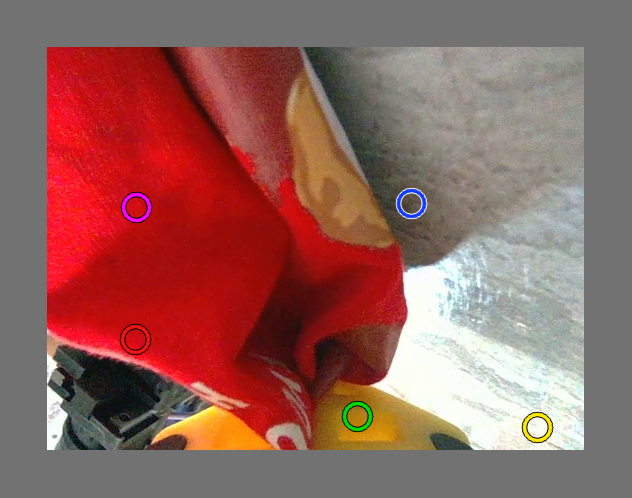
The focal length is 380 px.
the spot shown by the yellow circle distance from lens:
0.10 m.
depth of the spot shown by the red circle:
0.05 m.
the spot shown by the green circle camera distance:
0.07 m.
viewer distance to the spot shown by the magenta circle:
0.05 m.
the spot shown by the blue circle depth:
0.06 m.
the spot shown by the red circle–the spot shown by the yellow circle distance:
0.10 m.
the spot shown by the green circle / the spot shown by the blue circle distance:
0.04 m.
